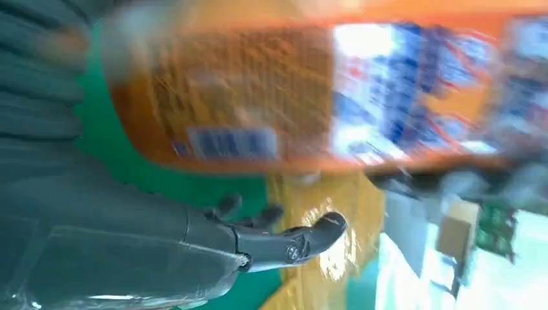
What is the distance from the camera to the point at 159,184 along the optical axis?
0.22 metres

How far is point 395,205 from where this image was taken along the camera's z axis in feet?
3.71

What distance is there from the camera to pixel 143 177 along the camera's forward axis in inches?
8.25

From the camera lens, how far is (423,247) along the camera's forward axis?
1.14 metres

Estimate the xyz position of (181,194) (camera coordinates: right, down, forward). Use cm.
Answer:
(-7.9, 3.2, 23.9)

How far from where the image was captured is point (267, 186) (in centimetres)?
31.7

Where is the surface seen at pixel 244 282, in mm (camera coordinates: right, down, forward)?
(-35, 146, 324)

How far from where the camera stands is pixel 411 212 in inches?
43.16

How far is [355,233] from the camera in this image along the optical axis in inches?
20.80

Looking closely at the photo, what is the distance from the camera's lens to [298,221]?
372 mm

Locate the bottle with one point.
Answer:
(311, 97)
